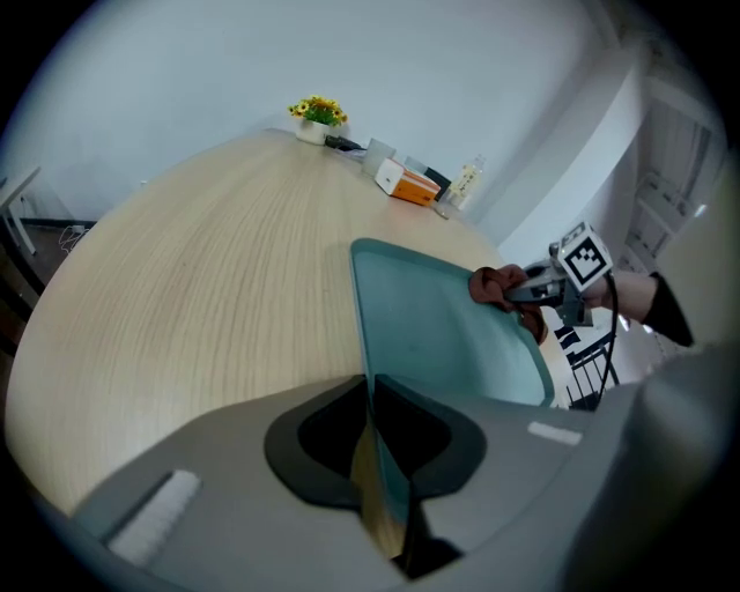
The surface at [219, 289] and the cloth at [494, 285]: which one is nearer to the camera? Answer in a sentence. The surface at [219, 289] is closest.
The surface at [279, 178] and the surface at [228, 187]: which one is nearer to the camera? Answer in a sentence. The surface at [228, 187] is closest.
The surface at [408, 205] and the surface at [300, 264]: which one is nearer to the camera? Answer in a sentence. The surface at [300, 264] is closest.
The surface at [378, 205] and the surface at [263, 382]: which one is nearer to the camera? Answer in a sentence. The surface at [263, 382] is closest.
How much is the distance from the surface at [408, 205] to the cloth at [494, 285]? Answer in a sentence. They're about 28.3 cm apart.
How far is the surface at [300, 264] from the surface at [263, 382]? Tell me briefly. ~10.2 cm
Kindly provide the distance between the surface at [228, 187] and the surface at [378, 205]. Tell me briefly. About 25.5 cm apart.
